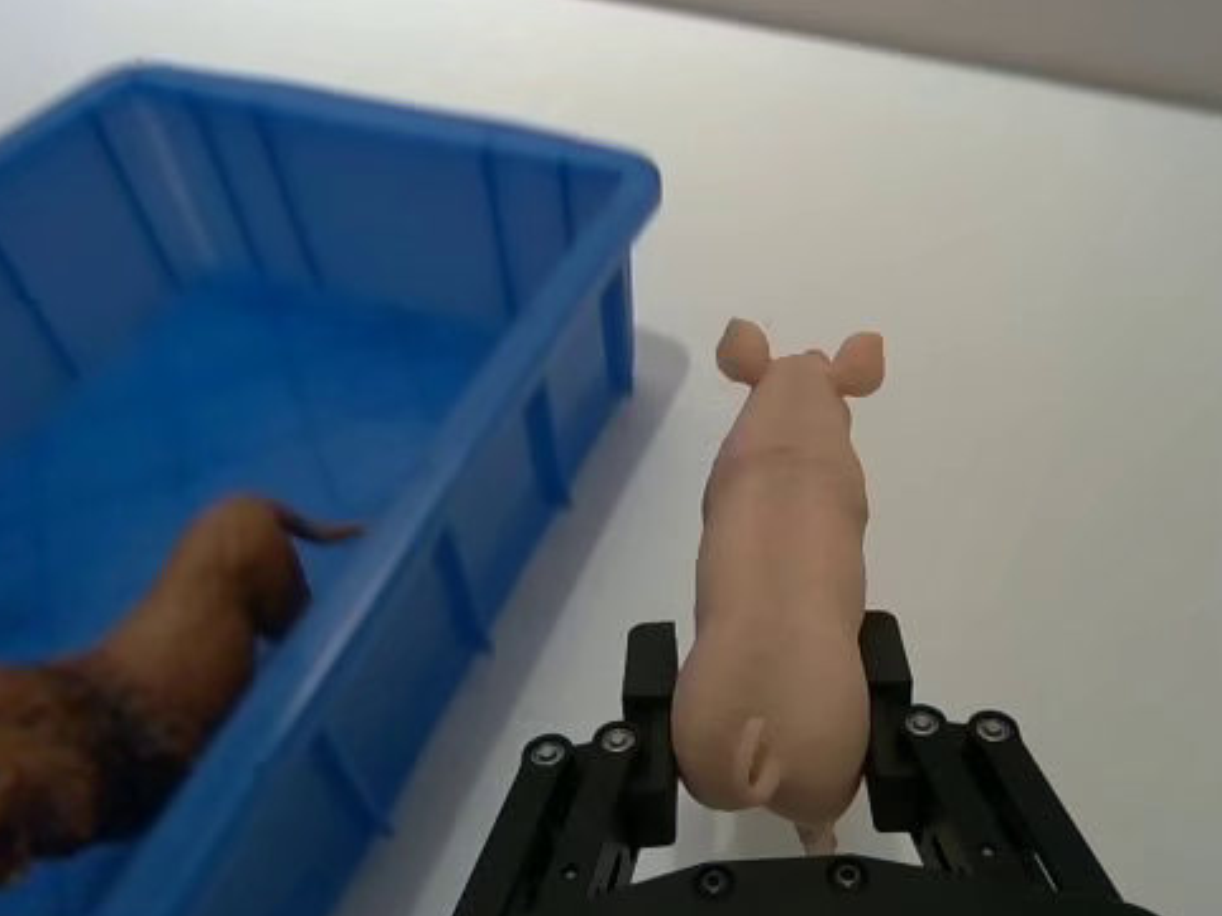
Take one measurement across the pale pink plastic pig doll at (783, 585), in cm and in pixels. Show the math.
True size ≈ 2.7 cm
Edge pixels: (696, 577), (862, 593)
Apparent size = √((862 − 696)² + (593 − 577)²) = 167 px
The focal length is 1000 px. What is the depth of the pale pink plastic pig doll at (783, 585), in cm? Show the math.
Depth = focal length × true size ÷ apparent size = 1000 × 2.7 ÷ 167 = 16.2 cm
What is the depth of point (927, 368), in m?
0.320
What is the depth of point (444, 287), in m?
0.317
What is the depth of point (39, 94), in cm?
43.3
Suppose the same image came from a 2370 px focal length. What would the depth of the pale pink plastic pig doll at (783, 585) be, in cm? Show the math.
Depth = focal length × true size ÷ apparent size = 2370 × 2.7 ÷ 167 = 38.3 cm
